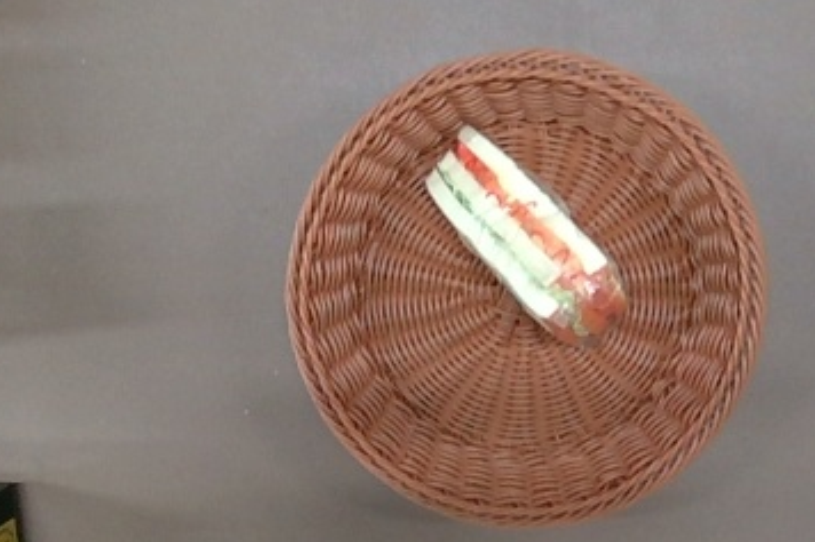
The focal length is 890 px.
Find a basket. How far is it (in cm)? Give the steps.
Position in the image: (392, 399)
Opposite edges: (287, 288), (765, 288)
Apparent span = 765 - 287 = 478 px
Real span: about 29.2 cm
Depth = focal length * real span / apparent span = 890 * 29.2 / 478 = 54.4 cm
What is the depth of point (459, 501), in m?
0.57
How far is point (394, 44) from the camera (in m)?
0.57
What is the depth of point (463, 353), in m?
0.60
